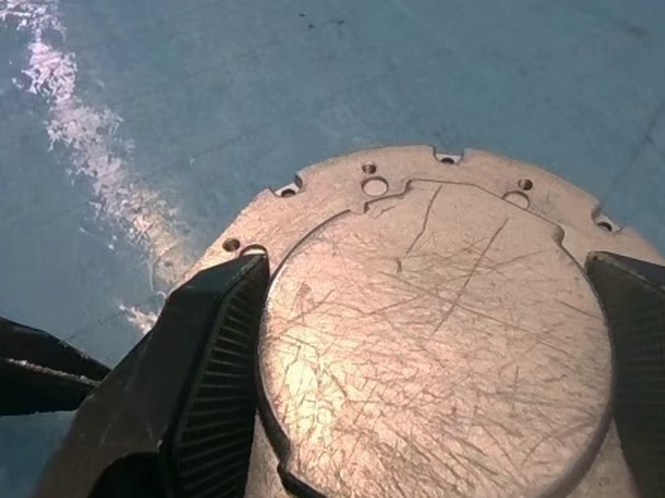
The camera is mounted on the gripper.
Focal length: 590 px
Question: The lid @ (436,359) is how far from the point at (336,208)? Answer in a sentence.
Answer: The point at (336,208) and the lid @ (436,359) sit about 3.9 centimeters from each other.

Question: Could you check which is nearer to the camera, the lid @ (436,359) or the point at (297,106)? Answer in a sentence.
Answer: Of the lid @ (436,359) and the point at (297,106), the camera is closer to the lid @ (436,359).

Question: distance from the point at (192,174) to the point at (183,486)? Answer in a sentence.
Answer: The actual distance between the point at (192,174) and the point at (183,486) is close to 12.9 centimeters.

